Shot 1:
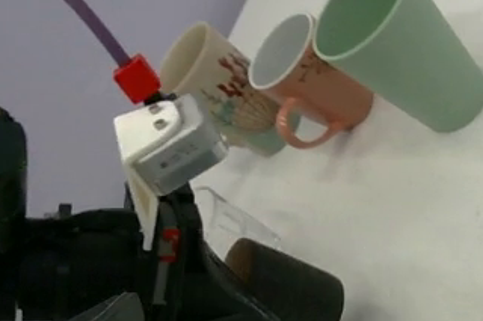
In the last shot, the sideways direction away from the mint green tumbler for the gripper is left.
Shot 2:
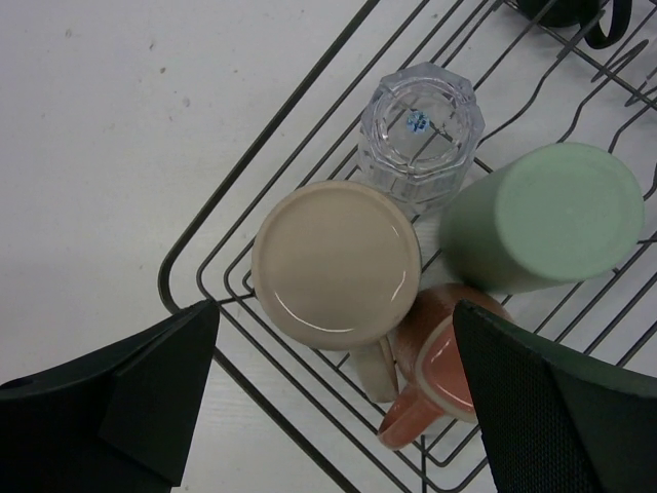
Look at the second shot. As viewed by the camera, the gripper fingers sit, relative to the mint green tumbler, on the left.
